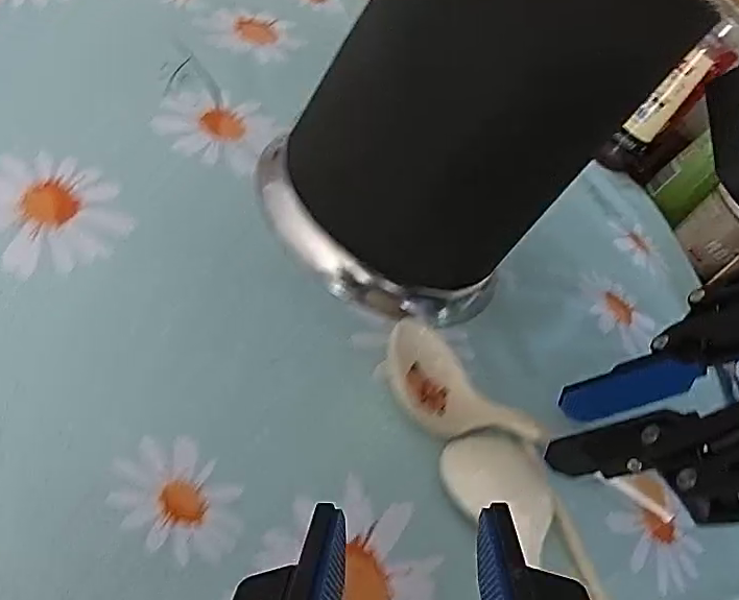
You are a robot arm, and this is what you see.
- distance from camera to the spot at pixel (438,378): 0.24 m
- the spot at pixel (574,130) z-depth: 0.20 m
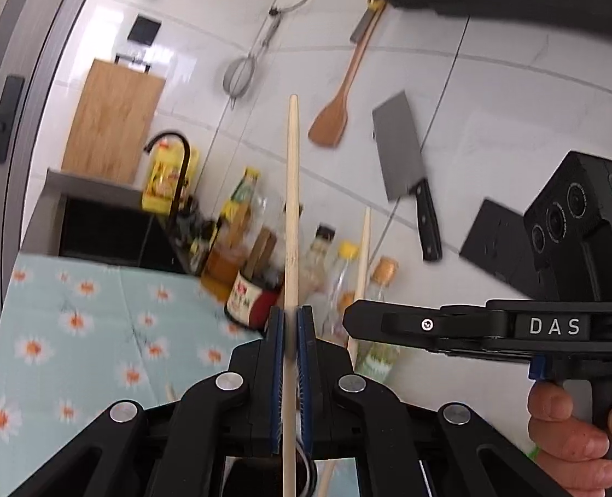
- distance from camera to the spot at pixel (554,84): 0.34 m
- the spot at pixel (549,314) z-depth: 0.10 m
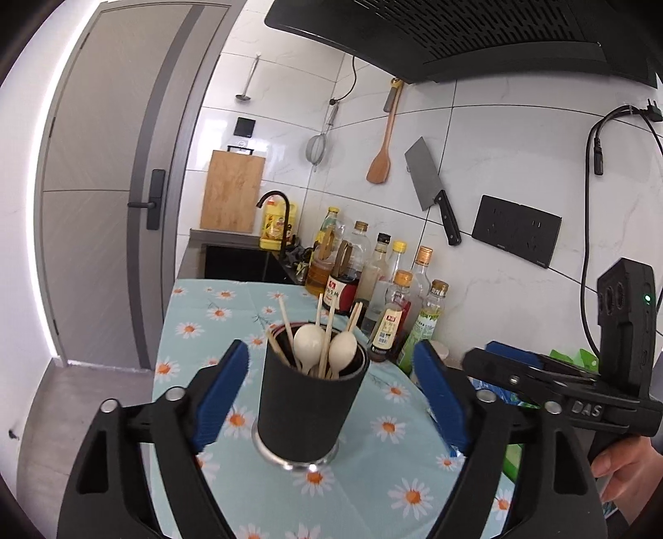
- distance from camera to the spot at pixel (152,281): 1.05 m
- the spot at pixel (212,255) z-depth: 1.04 m
